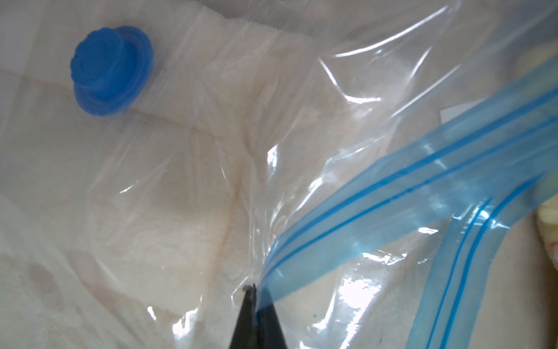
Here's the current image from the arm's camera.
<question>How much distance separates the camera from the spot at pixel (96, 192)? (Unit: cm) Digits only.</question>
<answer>14</answer>
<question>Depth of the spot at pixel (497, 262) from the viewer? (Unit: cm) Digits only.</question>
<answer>16</answer>
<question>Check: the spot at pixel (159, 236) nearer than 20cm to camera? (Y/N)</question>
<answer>Y.</answer>
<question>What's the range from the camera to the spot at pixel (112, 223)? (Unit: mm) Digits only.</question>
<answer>138</answer>
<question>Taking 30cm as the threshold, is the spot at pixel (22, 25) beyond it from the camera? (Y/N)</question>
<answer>N.</answer>
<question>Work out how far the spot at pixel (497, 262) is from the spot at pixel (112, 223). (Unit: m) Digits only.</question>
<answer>0.26</answer>
